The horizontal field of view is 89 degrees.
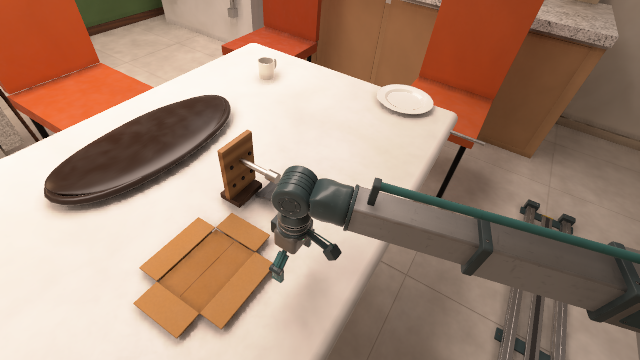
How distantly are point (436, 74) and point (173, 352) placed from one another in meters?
2.029

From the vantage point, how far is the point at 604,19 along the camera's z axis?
77.37 inches

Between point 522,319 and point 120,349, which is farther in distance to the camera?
point 522,319

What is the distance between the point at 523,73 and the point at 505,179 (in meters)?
0.709

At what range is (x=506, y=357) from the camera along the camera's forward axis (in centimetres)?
137.9

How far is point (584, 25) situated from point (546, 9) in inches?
10.67

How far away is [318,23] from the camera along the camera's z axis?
7.607ft

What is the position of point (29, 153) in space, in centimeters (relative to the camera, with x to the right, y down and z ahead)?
(-89.1, -8.1, 99.5)

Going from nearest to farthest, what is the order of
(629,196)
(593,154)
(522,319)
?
(522,319) < (629,196) < (593,154)

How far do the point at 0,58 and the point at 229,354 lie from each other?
73.29 inches

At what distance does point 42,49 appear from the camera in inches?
65.70

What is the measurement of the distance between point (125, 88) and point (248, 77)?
2.692 feet

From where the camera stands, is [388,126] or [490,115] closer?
[388,126]

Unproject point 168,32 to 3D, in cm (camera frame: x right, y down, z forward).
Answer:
(-166.9, -162.5, 357.4)

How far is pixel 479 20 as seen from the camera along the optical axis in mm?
1776

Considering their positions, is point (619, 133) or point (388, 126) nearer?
point (388, 126)

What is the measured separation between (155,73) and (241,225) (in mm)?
2665

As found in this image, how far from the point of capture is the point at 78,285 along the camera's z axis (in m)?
0.716

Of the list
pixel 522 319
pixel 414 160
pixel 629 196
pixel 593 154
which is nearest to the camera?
pixel 414 160

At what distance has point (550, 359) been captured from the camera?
140.8cm

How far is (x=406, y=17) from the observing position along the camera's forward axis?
2315 mm

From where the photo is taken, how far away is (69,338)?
2.097 ft

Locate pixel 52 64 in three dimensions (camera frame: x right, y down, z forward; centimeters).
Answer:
(-142.9, -61.7, 173.3)
